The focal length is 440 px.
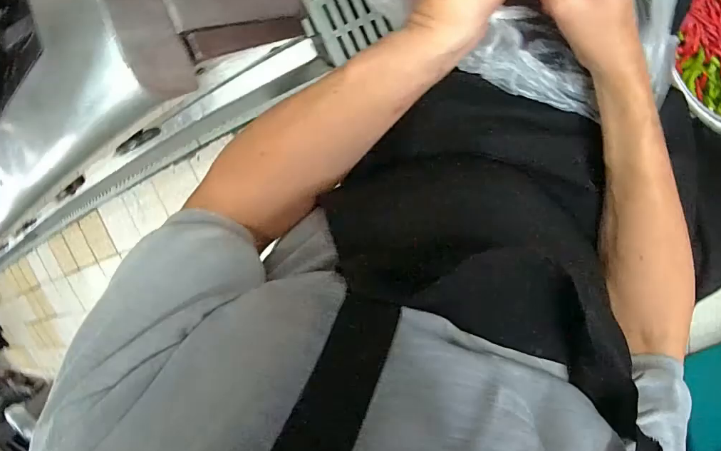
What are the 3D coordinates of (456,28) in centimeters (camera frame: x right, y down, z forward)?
(6.4, -13.3, 27.0)

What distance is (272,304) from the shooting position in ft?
0.722

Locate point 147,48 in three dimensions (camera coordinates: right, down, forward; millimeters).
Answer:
(-120, -94, 208)

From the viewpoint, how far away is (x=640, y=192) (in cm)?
28.3

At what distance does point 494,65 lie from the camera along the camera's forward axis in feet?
1.078

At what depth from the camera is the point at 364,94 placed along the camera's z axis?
300 mm

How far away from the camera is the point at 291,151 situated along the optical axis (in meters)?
0.310

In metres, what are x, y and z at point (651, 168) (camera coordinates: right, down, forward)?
(0.217, -0.038, 0.274)

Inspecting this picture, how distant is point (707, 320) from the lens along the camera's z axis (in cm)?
98.6

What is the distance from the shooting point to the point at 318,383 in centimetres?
16.3

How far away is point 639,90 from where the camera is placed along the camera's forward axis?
0.868 feet

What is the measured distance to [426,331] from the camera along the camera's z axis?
216mm
